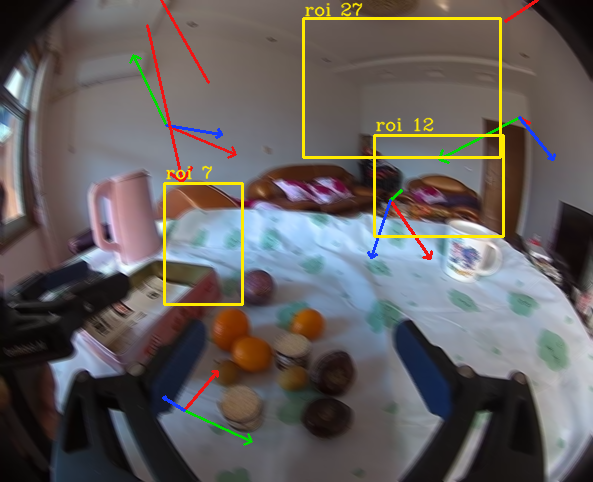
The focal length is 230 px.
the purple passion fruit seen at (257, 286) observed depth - 293 millimetres
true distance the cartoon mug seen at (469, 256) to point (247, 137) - 2955 millimetres
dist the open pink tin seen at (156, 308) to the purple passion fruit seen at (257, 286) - 169 millimetres
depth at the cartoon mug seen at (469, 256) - 321 millimetres
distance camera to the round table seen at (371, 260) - 442 millimetres
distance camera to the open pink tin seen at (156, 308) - 293 millimetres
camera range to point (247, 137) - 2643 millimetres
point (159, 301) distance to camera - 310 millimetres
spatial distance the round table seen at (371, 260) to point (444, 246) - 181 millimetres
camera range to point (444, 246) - 430 millimetres
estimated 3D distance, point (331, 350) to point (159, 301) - 272 millimetres
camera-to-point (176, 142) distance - 2040 millimetres
